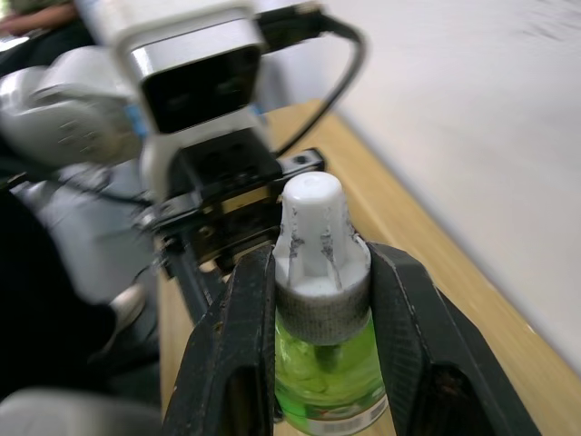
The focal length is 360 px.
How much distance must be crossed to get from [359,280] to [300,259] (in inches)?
0.59

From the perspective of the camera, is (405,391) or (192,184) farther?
(192,184)

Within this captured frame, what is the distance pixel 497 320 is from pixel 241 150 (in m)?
0.27

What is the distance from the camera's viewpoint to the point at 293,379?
0.10m

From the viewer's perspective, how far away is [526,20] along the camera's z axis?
0.23 meters

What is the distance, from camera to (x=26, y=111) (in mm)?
191

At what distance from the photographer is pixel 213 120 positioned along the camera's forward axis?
0.13 metres

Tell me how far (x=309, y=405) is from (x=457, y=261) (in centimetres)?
28.1

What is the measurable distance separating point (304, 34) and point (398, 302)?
0.10 meters

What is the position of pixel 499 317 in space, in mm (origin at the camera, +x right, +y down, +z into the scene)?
(173, 80, 291)

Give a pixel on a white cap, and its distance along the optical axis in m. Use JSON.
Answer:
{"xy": [312, 240], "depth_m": 0.083}

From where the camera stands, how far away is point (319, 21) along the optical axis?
128mm

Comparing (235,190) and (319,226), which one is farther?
(235,190)

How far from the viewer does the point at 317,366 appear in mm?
96

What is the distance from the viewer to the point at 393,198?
41.7 cm

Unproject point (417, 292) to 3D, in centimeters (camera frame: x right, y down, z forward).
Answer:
(2.5, 1.4, 7.1)

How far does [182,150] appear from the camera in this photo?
5.41 inches

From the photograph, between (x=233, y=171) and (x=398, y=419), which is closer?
(x=398, y=419)
